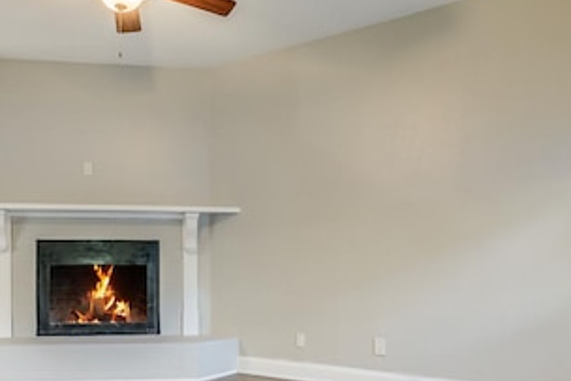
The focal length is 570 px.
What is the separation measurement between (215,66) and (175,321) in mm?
2294

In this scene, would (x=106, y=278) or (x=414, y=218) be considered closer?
(x=414, y=218)

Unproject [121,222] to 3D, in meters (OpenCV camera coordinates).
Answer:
(-1.45, 0.29, 4.92)

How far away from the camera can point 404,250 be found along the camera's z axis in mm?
4128

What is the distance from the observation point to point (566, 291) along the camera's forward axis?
3525 mm

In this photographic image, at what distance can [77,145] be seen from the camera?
16.3 feet

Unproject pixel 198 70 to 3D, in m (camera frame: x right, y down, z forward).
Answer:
(-0.80, -1.06, 5.27)

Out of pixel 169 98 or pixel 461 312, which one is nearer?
pixel 461 312

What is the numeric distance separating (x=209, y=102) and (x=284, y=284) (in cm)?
180

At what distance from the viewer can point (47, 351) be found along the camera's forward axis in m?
4.18

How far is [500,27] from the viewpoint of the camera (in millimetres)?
3955

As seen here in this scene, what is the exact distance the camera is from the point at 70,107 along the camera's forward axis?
4992 mm

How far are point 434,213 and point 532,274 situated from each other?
737 mm

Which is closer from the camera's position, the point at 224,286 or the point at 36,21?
the point at 36,21

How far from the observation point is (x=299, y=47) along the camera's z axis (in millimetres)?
4811

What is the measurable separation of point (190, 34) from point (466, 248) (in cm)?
255

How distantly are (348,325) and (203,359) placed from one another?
3.89ft

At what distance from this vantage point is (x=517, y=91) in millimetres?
3847

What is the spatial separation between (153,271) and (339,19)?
2536 mm

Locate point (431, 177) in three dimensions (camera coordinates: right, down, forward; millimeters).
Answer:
(989, -72, 4097)

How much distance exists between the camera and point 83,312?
4778 millimetres
